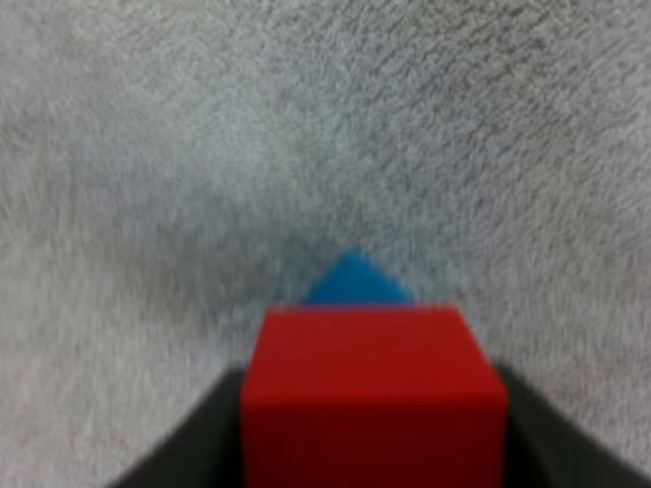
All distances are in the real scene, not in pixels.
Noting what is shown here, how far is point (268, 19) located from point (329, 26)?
0.059 ft

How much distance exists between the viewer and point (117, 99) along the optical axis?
184mm

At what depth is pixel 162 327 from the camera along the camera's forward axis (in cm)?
18.8

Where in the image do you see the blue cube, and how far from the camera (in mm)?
(351,284), 184 mm

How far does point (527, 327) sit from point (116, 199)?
128 millimetres

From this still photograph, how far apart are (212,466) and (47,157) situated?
0.441 feet

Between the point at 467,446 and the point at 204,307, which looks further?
the point at 204,307

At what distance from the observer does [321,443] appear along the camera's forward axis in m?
0.098

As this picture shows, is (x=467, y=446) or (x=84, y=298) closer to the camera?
(x=467, y=446)

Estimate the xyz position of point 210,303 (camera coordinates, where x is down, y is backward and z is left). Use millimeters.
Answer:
(15, -187, 37)

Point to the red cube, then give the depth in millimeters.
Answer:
[373, 392], 98 millimeters

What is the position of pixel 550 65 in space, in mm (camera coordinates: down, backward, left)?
(-54, -178, -62)

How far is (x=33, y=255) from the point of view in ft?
0.618

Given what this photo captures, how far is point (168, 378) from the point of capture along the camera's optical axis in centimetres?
18.6

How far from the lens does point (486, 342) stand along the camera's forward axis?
183 mm

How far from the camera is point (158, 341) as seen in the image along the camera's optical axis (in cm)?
18.8

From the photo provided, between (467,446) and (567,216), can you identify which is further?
(567,216)

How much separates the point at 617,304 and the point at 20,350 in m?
0.178

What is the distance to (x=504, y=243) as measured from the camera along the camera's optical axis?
0.596 ft
